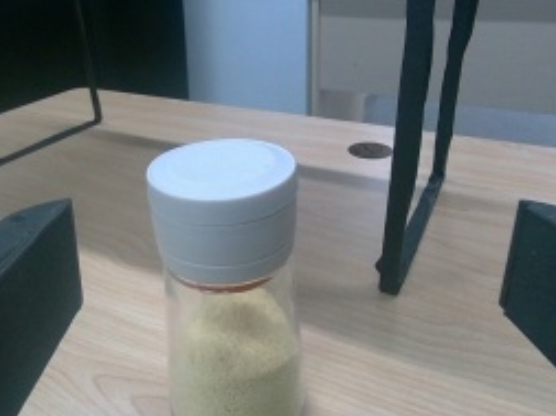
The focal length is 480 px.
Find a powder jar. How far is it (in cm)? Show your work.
Pixel: (231, 298)
Edge pixels: (166, 296), (293, 293)
Span in the image = √((293 − 166)² + (296 − 293)²) = 127 px
Actual span ≈ 6.1 cm
Depth = focal length × actual span / span in the image = 480 × 6.1 / 127 = 23.1 cm
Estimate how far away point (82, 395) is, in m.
0.30
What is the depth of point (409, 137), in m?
0.30
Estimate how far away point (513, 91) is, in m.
1.57
